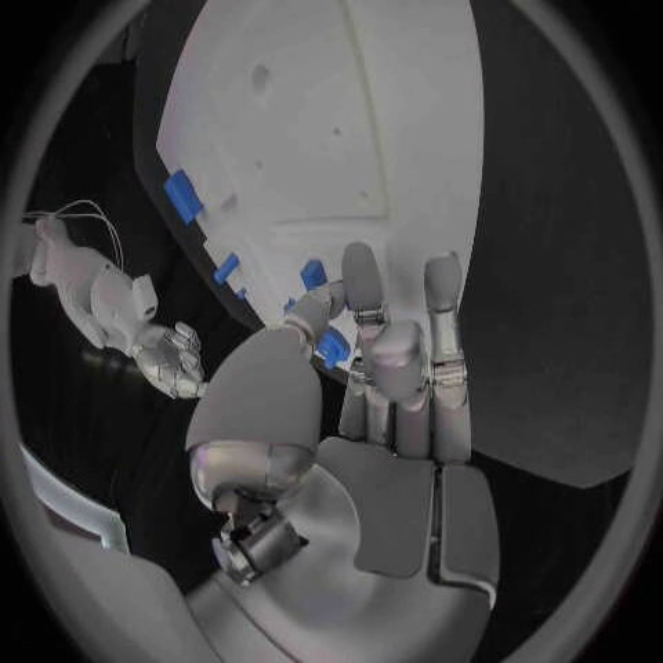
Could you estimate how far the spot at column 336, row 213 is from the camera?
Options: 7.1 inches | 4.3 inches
4.3 inches

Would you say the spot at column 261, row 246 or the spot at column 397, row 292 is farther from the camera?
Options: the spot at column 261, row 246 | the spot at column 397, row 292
the spot at column 261, row 246

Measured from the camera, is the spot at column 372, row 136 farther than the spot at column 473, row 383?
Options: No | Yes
No

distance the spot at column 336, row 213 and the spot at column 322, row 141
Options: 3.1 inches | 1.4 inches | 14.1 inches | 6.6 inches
1.4 inches

